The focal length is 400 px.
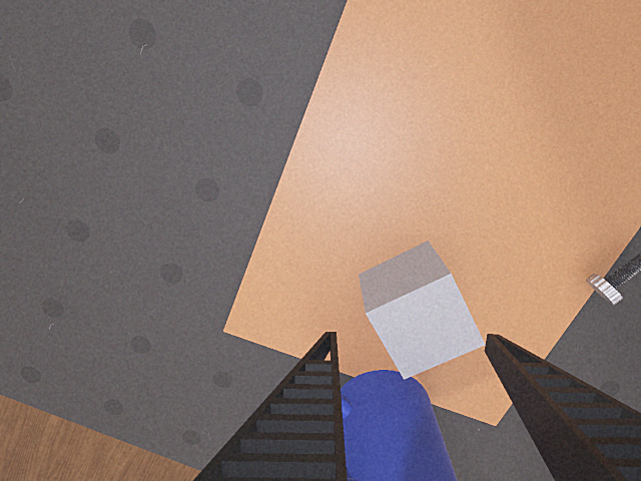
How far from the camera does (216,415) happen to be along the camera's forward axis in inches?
11.14

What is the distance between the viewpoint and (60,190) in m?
0.228

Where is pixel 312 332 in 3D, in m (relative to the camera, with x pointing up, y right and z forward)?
(-0.059, -0.005, 0.255)

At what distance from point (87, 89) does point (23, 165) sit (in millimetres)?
60

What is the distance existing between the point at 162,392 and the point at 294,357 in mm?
97

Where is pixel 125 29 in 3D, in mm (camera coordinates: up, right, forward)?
(105, -97, 199)

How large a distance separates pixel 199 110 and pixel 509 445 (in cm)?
30.6

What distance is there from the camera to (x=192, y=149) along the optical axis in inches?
8.62

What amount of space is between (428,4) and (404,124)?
0.056m

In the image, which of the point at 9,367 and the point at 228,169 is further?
the point at 9,367

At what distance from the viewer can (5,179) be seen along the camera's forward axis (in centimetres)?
22.6

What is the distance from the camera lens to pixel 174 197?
22.8 cm

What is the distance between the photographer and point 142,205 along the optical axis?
0.756ft

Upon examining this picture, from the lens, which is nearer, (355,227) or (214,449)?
(355,227)

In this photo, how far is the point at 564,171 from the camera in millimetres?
218

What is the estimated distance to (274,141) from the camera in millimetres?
217

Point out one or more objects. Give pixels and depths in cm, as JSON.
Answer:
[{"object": "mug", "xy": [392, 430], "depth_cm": 21.7}, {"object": "block", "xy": [418, 311], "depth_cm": 19.7}, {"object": "bolt", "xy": [615, 280], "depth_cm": 22.7}]

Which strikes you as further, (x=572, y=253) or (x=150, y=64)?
(x=572, y=253)
